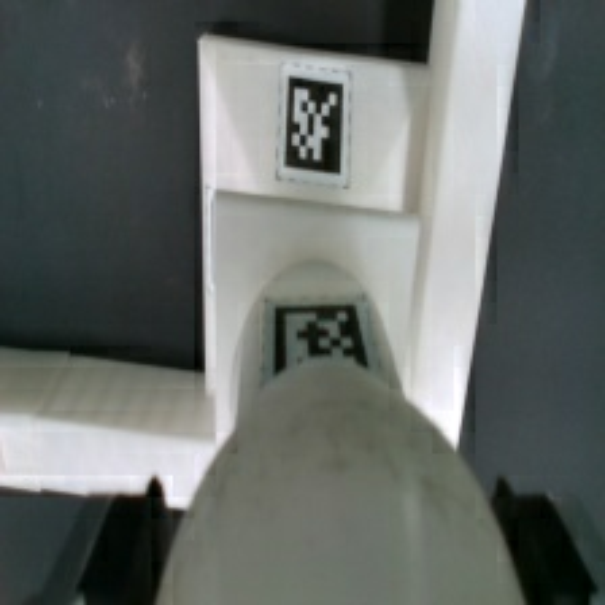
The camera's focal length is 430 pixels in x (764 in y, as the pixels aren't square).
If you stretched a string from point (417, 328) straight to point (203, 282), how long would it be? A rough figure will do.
My estimate is 9 cm.
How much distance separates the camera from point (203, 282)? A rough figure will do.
Maybe 19 cm.
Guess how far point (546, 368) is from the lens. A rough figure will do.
Looks like 20 cm.
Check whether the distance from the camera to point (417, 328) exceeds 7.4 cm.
Yes.
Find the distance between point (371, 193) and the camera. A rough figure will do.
Somewhere near 16 cm.
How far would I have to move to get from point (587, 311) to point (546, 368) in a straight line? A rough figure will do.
Looks like 2 cm.
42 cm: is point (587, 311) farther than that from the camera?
No.
